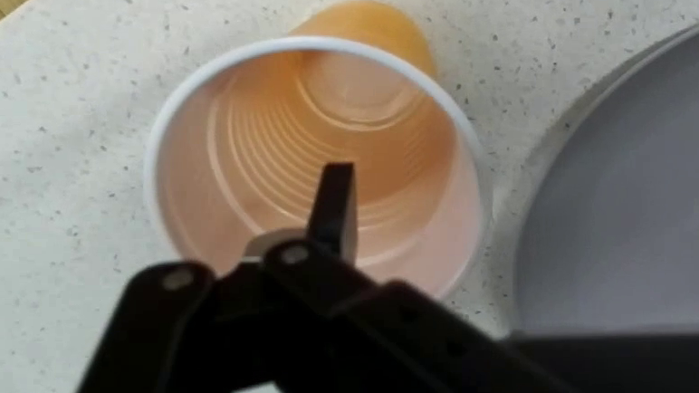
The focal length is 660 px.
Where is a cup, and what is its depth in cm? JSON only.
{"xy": [317, 97], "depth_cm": 28.7}
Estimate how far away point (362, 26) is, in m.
0.217
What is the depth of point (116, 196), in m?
0.316
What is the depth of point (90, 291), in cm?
33.9
